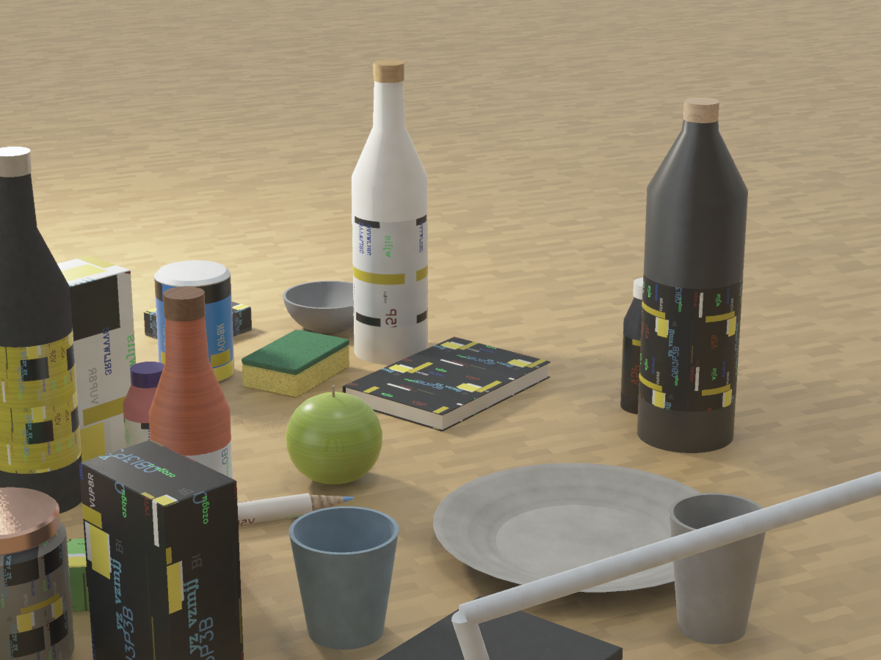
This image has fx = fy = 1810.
**What's the camera's distance to the cup @ 344,578?**
1.3 meters

**Guess how far the surface at 481,446 is from the lens.**
1.6 meters

**Does the surface at 563,504 lie beyond 3 meters of the camera?**
No

**Depth of the bottle @ 692,290 from the viewer?**
1.6 meters

**The surface at 683,435 and the sponge @ 295,363: distance?**
0.4 meters

**Given the surface at 351,600 and the sponge @ 295,363, return the one farther from the camera.**
The sponge @ 295,363

**Give me the range from the camera to the surface at 179,626.**
1.2 meters

